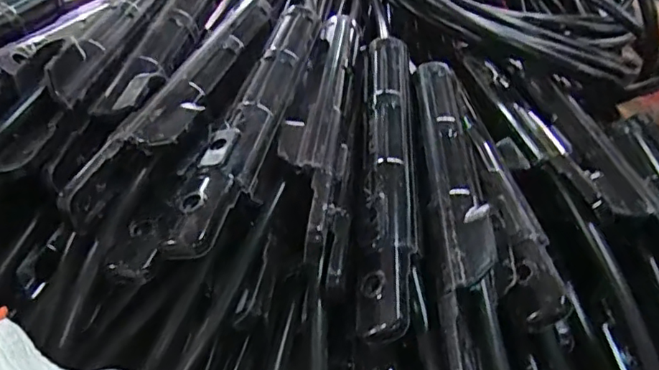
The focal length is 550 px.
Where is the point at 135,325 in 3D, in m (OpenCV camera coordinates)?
(-0.089, 0.065, 0.252)

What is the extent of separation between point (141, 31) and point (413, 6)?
8.80 inches

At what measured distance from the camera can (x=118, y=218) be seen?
0.249 metres

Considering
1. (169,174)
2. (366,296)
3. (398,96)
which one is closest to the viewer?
(366,296)

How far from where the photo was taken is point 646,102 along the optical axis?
473 mm

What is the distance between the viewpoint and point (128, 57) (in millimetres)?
305

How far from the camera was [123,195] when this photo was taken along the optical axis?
9.91 inches

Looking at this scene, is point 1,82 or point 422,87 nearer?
point 1,82

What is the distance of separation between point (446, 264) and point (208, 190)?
0.109 meters

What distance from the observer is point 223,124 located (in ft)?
0.875

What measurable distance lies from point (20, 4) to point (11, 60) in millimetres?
92

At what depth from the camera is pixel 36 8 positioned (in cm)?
35.4

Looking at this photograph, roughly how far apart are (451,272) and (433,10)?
26.7 cm

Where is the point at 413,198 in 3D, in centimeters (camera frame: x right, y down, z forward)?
(4.1, 0.7, 26.7)

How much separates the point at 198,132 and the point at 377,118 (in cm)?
9.8

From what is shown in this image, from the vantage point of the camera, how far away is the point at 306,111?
295 mm

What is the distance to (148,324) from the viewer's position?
25.4 centimetres

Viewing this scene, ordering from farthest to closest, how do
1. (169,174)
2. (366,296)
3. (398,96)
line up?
1. (398,96)
2. (169,174)
3. (366,296)

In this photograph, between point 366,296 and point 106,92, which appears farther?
point 106,92

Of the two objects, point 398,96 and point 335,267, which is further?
point 398,96

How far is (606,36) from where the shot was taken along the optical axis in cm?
45.4

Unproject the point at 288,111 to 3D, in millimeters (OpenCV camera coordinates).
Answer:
(-22, -39, 291)

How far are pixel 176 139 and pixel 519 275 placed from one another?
16.9 centimetres
